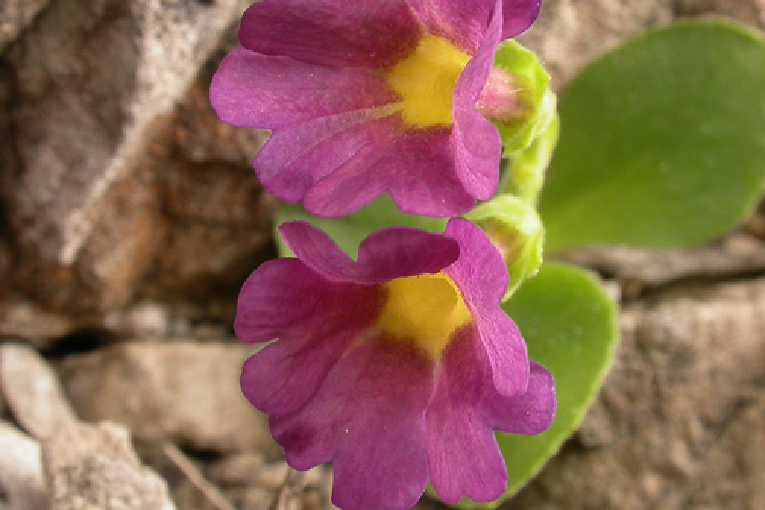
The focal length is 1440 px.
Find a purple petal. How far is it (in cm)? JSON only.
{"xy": [475, 125], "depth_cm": 9.0}
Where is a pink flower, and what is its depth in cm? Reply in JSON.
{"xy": [381, 66], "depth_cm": 10.2}
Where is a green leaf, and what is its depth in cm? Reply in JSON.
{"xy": [668, 137], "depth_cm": 13.2}
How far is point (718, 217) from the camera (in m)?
0.131
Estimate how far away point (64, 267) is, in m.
0.129
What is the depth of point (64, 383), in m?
0.135
